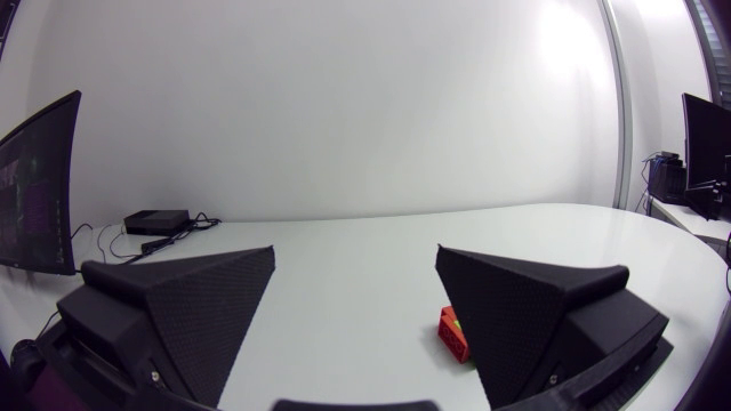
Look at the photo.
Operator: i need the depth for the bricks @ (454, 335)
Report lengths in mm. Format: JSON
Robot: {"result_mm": 249}
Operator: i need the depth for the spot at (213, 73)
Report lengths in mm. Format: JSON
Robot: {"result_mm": 674}
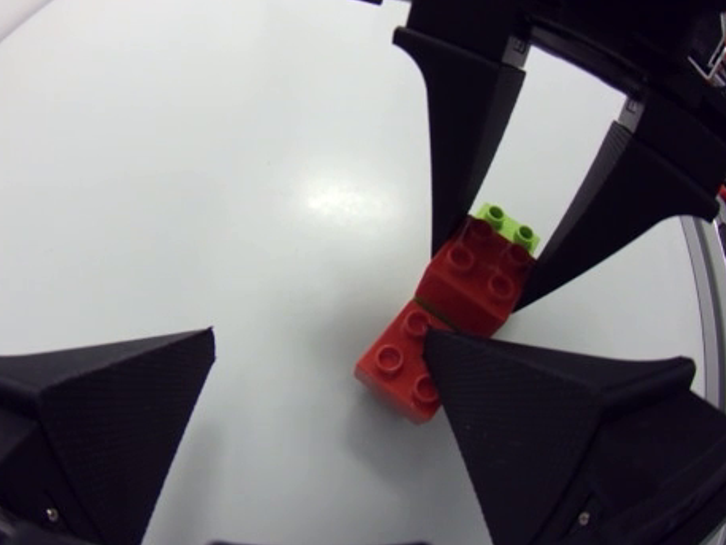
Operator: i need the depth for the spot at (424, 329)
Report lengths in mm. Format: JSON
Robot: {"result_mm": 123}
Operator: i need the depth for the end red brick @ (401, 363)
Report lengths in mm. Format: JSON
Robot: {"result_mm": 116}
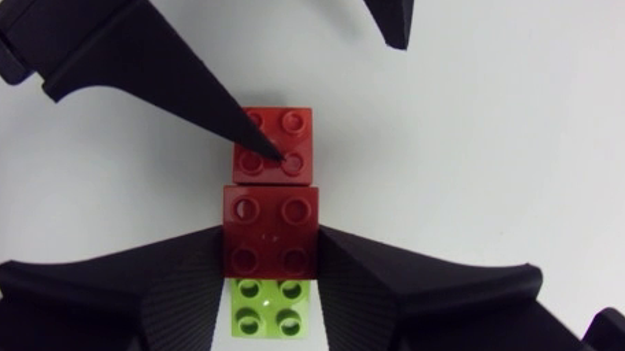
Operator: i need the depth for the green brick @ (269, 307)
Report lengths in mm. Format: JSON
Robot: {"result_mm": 118}
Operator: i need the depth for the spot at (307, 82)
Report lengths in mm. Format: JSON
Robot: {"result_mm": 162}
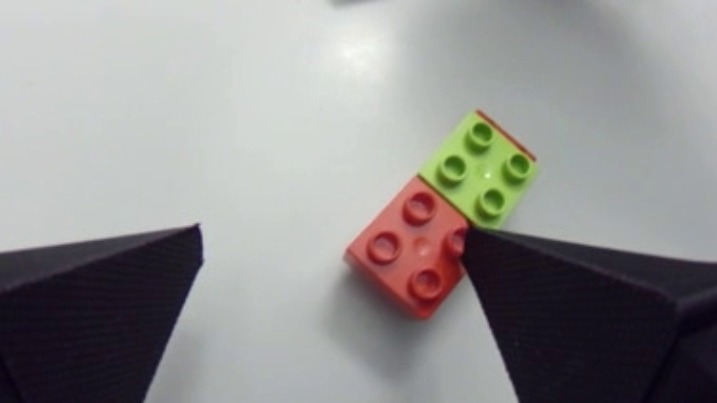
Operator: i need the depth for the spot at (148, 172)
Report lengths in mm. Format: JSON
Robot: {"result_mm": 151}
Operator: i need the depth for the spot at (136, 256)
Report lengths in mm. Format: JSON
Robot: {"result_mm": 77}
